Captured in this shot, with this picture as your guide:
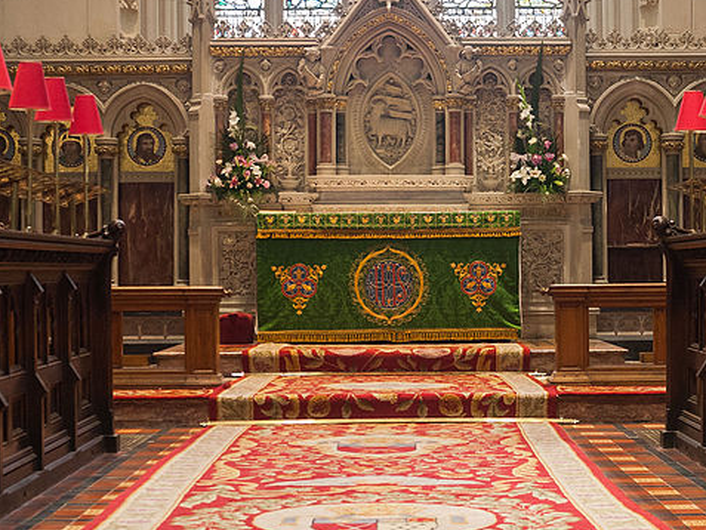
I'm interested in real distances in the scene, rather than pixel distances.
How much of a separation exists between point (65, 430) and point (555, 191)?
5.46 m

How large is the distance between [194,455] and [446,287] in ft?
12.5

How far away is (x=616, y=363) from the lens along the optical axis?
776 cm

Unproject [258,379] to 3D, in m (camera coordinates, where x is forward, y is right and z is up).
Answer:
(7.90, -0.64, -0.77)

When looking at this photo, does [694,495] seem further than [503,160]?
No

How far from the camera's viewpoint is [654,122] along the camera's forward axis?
1062cm

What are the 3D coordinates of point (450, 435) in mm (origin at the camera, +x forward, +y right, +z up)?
(6300, 529, -926)

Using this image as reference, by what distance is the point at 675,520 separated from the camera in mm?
4160

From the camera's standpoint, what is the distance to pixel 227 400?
6983mm

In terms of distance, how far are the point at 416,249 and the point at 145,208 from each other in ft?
10.0

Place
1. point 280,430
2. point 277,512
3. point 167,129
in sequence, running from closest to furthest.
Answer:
point 277,512
point 280,430
point 167,129

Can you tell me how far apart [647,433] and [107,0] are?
777 centimetres

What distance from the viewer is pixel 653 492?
470cm

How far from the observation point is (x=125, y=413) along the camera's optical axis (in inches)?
278

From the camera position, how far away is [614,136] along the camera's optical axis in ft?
35.0

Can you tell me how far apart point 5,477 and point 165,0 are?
8.62 metres

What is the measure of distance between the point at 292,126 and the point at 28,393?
5854 mm

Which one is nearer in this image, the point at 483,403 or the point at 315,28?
the point at 483,403

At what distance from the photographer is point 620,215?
10.8 m

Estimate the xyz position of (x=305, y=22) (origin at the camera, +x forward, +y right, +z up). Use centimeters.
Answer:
(1048, -42, 216)

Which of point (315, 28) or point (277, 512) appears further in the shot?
point (315, 28)

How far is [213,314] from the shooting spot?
7598mm

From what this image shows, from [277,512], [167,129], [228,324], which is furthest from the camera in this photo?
[167,129]
